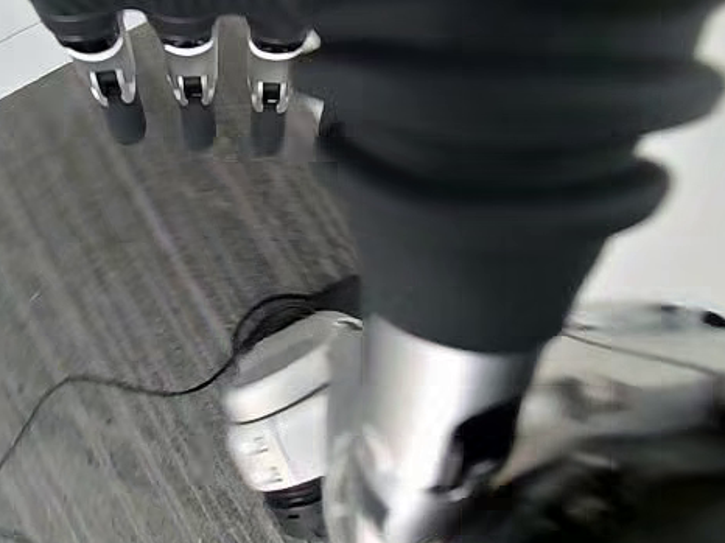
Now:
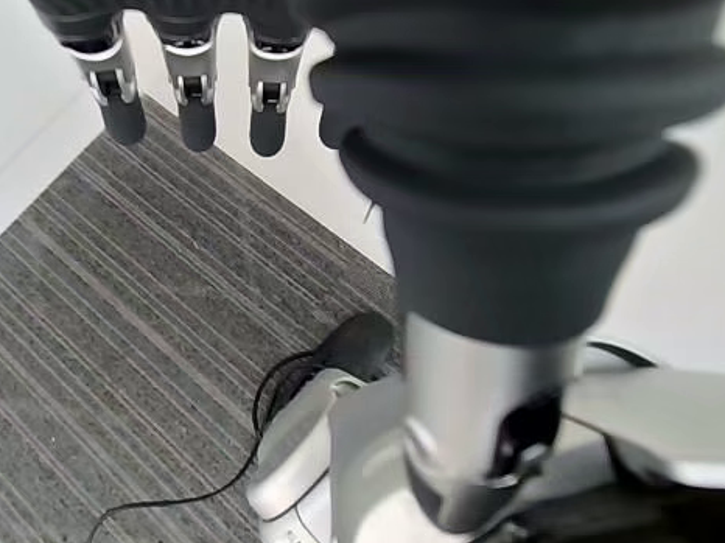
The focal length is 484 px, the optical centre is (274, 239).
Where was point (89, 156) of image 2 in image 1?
[147, 30]
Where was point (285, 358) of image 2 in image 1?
[279, 295]
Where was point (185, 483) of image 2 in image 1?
[148, 375]
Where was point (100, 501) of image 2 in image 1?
[64, 367]
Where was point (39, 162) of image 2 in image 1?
hidden
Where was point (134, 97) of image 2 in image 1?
on the gripper
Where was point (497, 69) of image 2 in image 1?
on the gripper
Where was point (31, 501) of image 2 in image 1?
out of view
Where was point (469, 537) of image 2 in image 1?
moved
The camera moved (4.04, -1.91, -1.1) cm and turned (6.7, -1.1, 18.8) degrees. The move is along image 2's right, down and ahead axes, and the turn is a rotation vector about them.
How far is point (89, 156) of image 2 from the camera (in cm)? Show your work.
Same point in image 1: (147, 30)
Lens distortion: small
With the camera's turn undone = (147, 30) rotated by (-6.7, 1.1, -18.8) degrees = (112, 142)
Disparity in x = 112 - 89 = 23 px
Pixels from centre = 112 - 274 = -162 px
Depth = (focal length * move right - pixels from centre * move ahead) / disparity = (484 * 4.04 - (-162) * (-1.1)) / 23 = (1955.36 - 178.2) / 23 = 1777.16 / 23 = 77.3 cm
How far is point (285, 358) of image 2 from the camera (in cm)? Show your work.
Same point in image 1: (279, 295)
Lens distortion: small
With the camera's turn undone = (279, 295) rotated by (-6.7, 1.1, -18.8) degrees = (316, 346)
Disparity in x = 316 - 285 = 31 px
Pixels from centre = 316 - 274 = 42 px
Depth = (focal length * move right - pixels from centre * move ahead) / disparity = (484 * 4.04 - 42 * (-1.1)) / 31 = (1955.36 - (-46.2)) / 31 = 2001.56 / 31 = 64.6 cm
